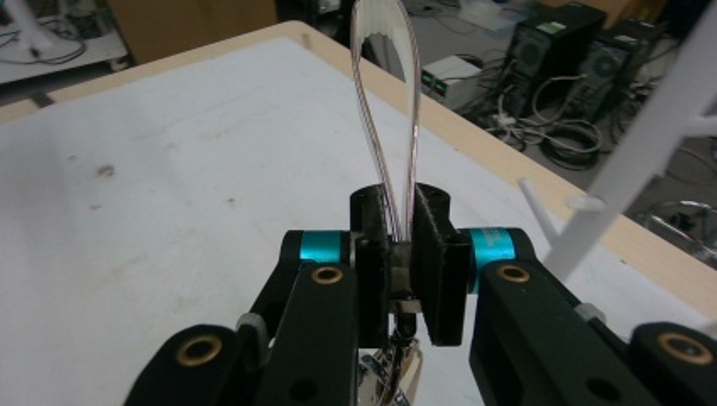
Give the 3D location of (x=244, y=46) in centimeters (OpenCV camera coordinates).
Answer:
(-19.9, -27.2, 64.0)

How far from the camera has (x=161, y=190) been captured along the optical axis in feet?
1.28

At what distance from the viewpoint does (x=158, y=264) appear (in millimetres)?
328

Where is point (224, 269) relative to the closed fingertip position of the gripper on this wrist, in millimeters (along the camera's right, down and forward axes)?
(-128, 53, 213)

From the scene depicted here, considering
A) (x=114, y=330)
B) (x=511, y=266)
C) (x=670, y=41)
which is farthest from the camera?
(x=670, y=41)

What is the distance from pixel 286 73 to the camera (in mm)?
555

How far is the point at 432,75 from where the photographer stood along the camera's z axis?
1.58 metres

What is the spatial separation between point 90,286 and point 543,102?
1.70 meters

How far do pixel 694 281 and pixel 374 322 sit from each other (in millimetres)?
409

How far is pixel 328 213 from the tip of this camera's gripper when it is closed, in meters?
0.26

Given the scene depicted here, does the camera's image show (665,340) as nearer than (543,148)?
Yes

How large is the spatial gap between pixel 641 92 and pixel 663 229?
804 mm

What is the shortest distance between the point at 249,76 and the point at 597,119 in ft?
5.07

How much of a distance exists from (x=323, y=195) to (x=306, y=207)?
0.076 ft

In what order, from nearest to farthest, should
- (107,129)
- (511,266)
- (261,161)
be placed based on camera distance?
(511,266) < (261,161) < (107,129)

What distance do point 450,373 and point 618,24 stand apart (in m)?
1.73

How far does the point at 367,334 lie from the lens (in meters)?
0.08

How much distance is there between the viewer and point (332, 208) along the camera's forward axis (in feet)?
1.23

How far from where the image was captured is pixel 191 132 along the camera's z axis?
457 mm

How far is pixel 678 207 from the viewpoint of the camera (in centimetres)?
118.8

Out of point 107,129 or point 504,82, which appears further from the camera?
point 504,82

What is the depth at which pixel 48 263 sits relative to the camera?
328mm

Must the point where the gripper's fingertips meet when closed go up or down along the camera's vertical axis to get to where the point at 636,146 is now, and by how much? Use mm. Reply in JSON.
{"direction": "up", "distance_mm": 33}

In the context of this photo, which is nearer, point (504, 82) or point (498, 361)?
point (498, 361)

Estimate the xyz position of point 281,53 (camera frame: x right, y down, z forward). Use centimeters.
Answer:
(-12.5, -24.4, 59.9)

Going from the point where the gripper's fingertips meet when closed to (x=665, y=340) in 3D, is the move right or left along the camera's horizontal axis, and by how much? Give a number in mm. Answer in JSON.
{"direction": "right", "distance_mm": 35}

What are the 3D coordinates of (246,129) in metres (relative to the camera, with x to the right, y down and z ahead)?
(-0.141, -0.092, 0.461)
